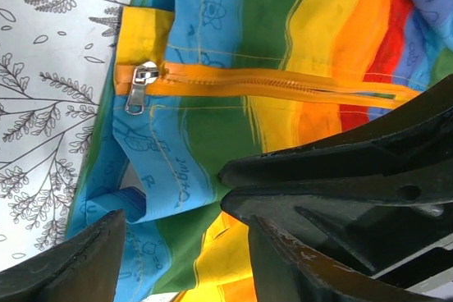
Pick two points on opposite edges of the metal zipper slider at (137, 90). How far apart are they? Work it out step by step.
Real size ≈ 2.6 cm
Edge pixels: (128, 112), (151, 61)
Size in pixels = √((151 − 128)² + (112 − 61)²) = 56 px
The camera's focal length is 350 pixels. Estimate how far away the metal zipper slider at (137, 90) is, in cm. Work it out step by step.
Depth = focal length × real size ÷ size in pixels = 350 × 2.6 ÷ 56 = 16.2 cm
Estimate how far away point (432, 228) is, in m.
0.14
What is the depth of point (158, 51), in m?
0.17
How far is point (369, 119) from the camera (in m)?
0.33
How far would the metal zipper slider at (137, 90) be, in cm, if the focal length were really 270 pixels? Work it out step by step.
Depth = focal length × real size ÷ size in pixels = 270 × 2.6 ÷ 56 = 12.5 cm
